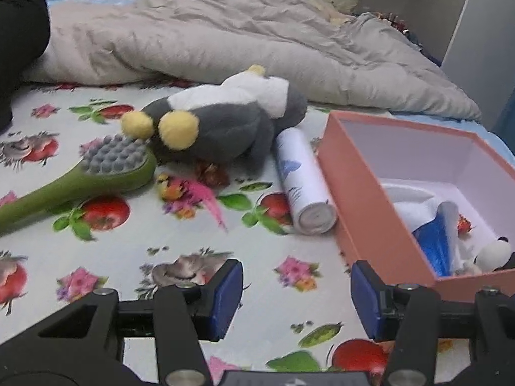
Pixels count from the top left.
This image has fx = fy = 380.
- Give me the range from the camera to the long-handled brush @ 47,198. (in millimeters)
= 400
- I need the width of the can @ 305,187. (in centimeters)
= 6.2
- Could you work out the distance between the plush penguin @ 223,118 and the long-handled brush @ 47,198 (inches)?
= 10.2
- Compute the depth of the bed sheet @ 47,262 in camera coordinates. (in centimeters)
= 34.9
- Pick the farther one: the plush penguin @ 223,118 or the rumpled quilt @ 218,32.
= rumpled quilt
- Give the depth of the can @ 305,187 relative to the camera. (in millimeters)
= 503
